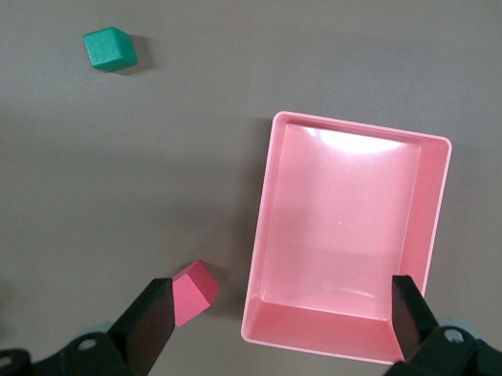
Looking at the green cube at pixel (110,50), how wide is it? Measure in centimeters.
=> 6 centimeters
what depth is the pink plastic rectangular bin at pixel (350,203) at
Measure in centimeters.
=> 59 centimeters
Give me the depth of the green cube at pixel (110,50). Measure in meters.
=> 0.54 meters
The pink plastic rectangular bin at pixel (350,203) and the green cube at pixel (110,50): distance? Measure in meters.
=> 0.43 meters
